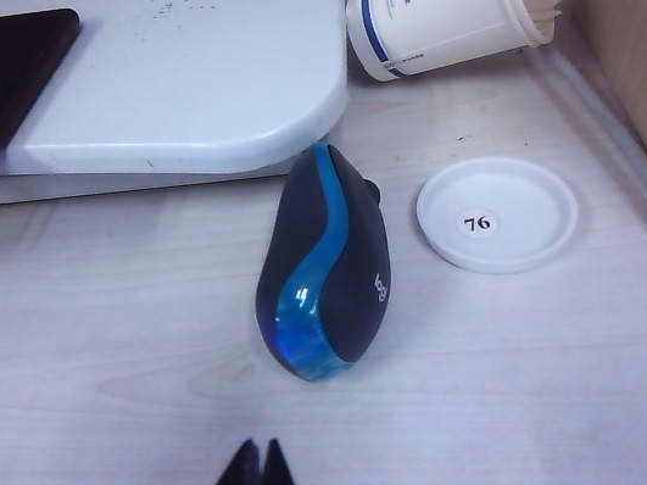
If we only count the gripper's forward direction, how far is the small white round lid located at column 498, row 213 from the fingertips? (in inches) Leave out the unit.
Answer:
6.2
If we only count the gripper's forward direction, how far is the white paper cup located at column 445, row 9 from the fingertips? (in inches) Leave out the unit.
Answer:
8.9
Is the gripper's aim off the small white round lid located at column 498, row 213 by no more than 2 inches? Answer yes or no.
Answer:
No.
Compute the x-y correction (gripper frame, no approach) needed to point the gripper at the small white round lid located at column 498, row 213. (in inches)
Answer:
right 3.5; down 1.7
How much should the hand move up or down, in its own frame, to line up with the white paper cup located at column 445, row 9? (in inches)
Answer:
up 1.3
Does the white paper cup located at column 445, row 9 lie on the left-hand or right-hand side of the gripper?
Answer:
right
